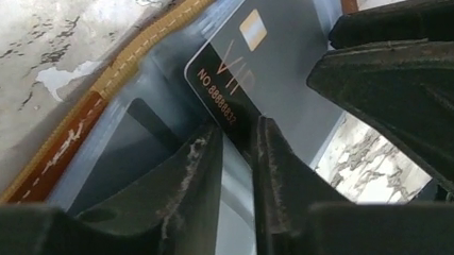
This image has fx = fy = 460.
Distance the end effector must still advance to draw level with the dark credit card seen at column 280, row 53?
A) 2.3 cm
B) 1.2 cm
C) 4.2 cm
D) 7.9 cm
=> A)
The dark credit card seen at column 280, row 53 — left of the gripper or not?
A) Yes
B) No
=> B)
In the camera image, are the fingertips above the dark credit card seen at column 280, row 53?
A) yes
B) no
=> B)
